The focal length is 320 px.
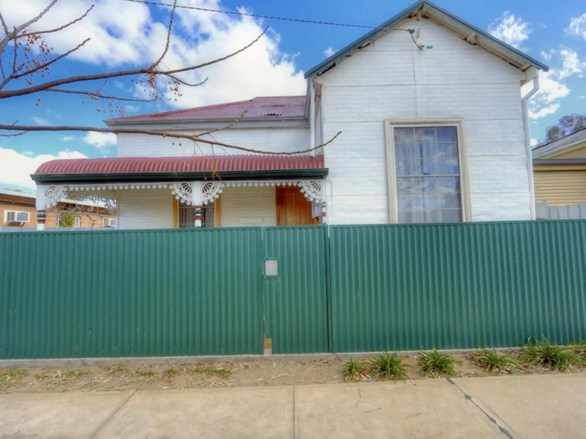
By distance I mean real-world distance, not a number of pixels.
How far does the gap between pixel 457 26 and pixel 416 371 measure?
6.87m

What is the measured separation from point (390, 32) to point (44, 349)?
8.48 metres

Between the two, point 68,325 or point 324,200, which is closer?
point 68,325

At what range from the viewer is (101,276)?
15.7 feet

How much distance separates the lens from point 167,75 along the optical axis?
3412 millimetres

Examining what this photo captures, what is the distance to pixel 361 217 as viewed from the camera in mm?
6610

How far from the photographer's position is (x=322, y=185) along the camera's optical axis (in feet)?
21.9

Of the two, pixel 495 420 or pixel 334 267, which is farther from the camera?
pixel 334 267

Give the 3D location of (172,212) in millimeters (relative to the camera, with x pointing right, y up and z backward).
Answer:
(-3222, 191, -8683)

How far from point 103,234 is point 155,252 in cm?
83

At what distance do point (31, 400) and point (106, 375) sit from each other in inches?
30.7

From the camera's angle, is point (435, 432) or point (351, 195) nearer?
point (435, 432)

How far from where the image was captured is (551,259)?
16.0ft

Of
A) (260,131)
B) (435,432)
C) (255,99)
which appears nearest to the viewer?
(435,432)

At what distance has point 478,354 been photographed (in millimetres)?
4534

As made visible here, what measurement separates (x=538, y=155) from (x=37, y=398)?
18535 millimetres

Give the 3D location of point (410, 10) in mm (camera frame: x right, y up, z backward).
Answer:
(2486, 4421, -6750)

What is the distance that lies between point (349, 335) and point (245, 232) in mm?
2169

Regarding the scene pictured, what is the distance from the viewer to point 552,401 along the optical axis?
347cm

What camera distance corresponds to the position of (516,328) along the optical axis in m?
4.77

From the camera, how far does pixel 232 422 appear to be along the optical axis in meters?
3.27

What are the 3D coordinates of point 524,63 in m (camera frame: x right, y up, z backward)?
(4.83, 3.26, -6.62)

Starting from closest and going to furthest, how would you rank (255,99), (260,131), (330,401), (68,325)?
(330,401)
(68,325)
(260,131)
(255,99)
